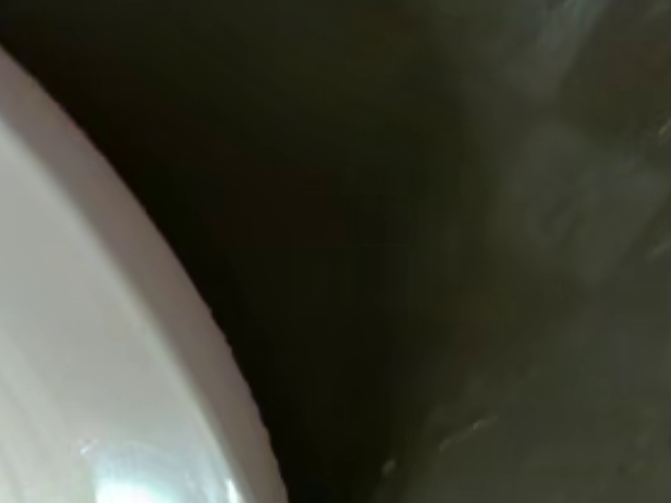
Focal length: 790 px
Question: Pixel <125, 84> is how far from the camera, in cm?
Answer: 8 cm

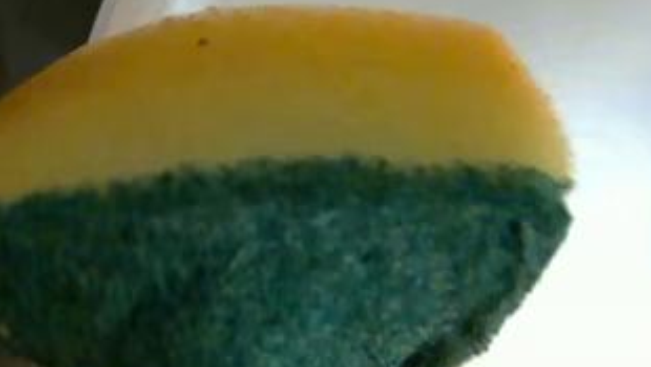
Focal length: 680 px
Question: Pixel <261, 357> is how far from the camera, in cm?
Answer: 6 cm

